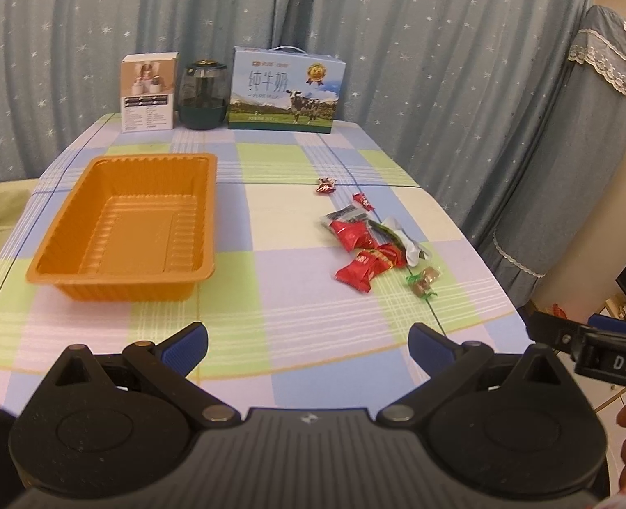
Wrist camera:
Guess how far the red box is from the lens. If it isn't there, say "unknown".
unknown
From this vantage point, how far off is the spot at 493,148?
approximately 109.8 cm
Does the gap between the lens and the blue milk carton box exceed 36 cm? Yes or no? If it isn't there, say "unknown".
yes
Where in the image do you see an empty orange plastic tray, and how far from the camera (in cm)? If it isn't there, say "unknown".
124,225, 38.7 cm
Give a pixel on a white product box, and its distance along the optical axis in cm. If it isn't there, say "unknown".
149,92, 56.7 cm
